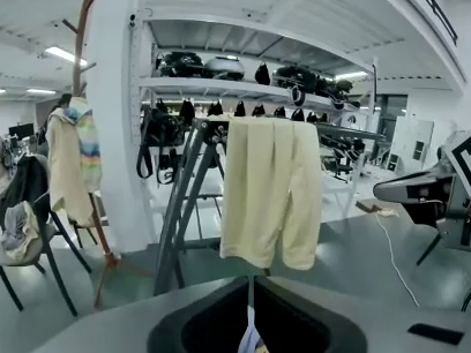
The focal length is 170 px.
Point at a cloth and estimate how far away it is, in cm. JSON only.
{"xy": [273, 195], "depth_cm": 44.0}
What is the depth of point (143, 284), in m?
0.874
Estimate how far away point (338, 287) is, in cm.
96.8
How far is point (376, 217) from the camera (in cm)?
184.9
